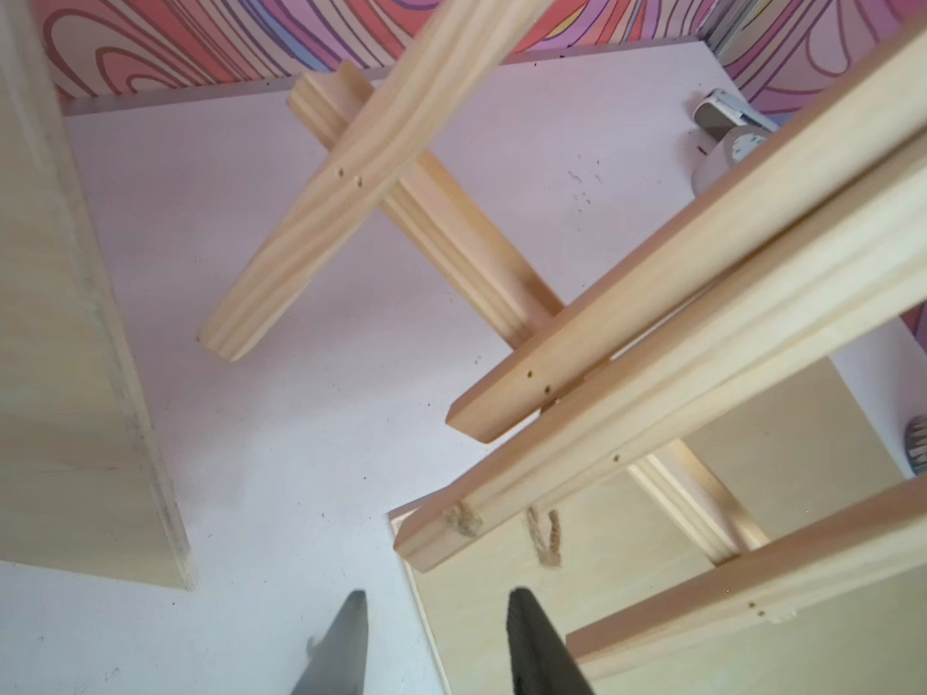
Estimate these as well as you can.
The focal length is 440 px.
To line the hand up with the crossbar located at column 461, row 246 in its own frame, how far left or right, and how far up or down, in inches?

right: 0.2 / up: 2.4

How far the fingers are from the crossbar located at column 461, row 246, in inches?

3.3

